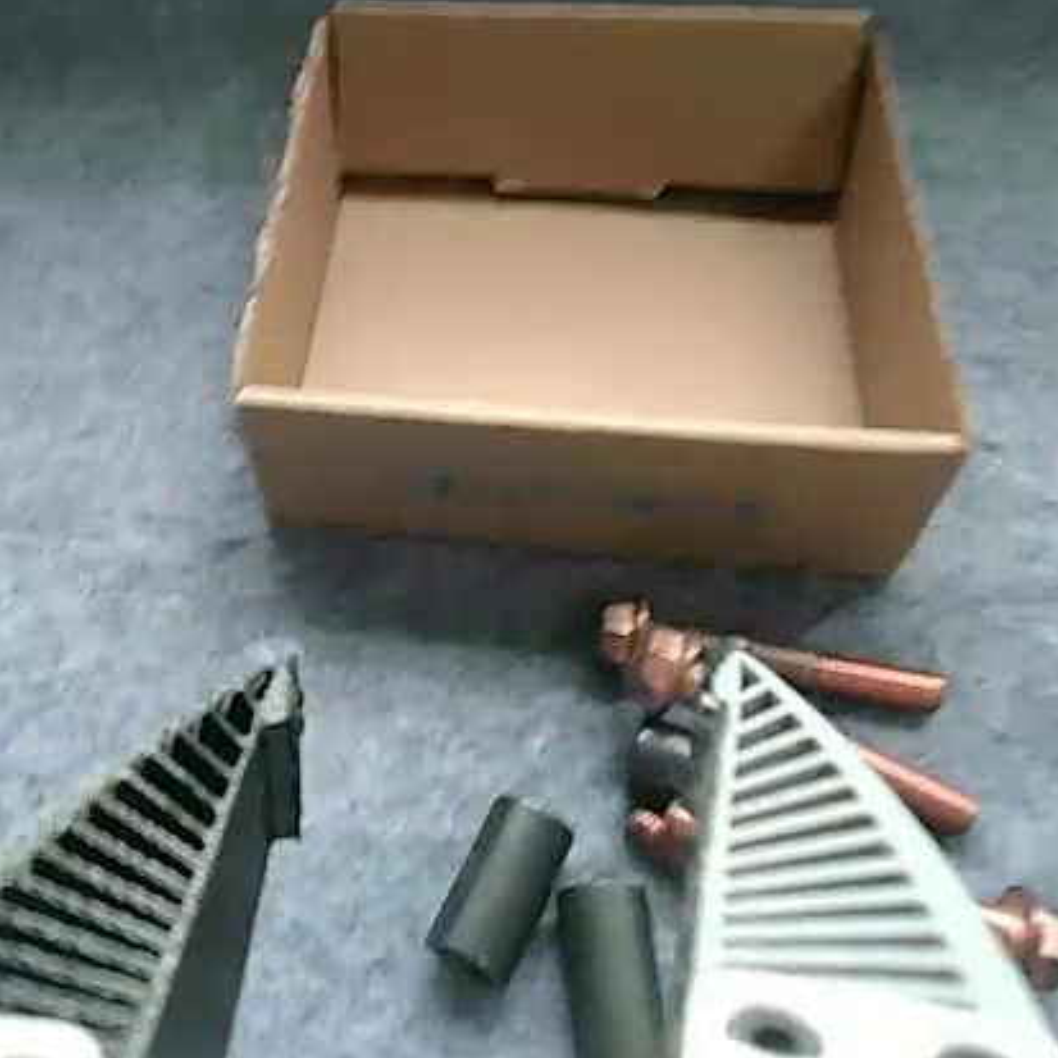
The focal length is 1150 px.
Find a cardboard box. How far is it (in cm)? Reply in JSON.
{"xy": [598, 295], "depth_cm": 32.9}
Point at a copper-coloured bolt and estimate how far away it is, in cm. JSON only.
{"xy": [1041, 941], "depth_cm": 21.0}
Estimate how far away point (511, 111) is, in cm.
33.8
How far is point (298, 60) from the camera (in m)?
0.406
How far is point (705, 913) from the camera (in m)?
0.088
